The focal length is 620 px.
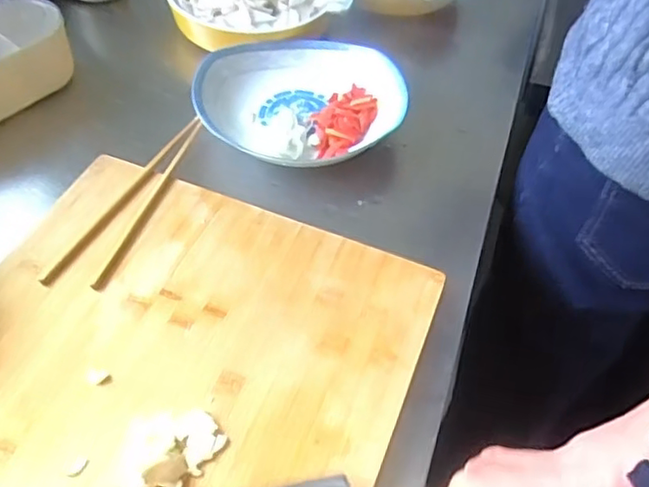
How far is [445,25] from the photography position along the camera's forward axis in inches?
33.04

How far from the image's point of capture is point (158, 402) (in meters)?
0.458

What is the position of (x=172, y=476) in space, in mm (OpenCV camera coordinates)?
(-102, 157, 422)

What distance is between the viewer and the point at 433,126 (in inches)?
27.22

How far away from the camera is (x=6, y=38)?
0.638m

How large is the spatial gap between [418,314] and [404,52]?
369 millimetres

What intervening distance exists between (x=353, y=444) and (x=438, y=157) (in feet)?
1.114

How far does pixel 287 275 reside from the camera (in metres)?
0.545

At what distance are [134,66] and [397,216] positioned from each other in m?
0.454

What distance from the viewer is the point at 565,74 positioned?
54.2 cm

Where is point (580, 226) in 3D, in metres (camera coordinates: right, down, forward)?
(0.242, -0.016, 0.583)

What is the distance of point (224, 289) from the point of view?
1.743 ft

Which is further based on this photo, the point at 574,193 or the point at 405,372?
the point at 574,193

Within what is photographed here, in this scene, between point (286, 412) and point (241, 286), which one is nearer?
point (286, 412)

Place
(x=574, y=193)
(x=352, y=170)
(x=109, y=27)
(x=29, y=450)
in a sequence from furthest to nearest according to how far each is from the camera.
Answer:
(x=109, y=27)
(x=352, y=170)
(x=574, y=193)
(x=29, y=450)

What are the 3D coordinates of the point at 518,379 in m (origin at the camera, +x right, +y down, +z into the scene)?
(0.210, 0.147, 0.667)

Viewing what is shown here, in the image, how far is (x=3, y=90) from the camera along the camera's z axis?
61.6 cm

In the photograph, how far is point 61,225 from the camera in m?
0.555

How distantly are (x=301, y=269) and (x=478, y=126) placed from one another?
29.3 centimetres

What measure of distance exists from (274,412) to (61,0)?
2.092 feet

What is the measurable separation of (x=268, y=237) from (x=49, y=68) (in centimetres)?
29.3

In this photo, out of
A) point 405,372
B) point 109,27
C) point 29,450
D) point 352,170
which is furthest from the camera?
point 109,27

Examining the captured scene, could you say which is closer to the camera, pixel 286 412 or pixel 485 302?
pixel 286 412
